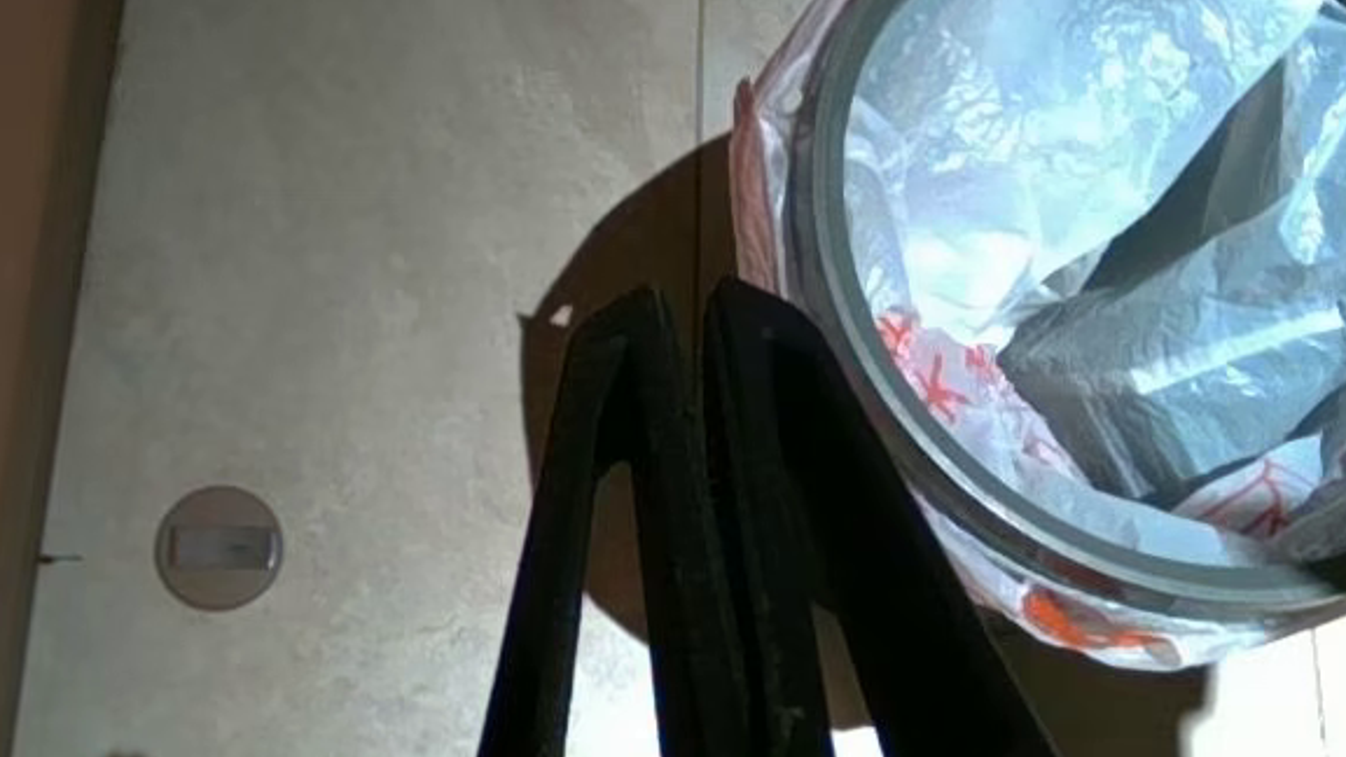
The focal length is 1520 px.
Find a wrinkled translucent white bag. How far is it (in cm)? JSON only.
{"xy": [1094, 82], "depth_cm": 54.0}
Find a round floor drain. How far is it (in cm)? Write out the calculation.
Pixel: (220, 547)
Edge pixels: (155, 547), (283, 547)
Size in pixels = 283 - 155 = 128 px
Real size ≈ 5.9 cm
Distance from the camera = focal length · real size / size in pixels = 1520 · 5.9 / 128 = 70.1 cm
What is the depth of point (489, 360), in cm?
74.2
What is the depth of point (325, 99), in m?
0.78
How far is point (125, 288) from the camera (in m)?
0.73
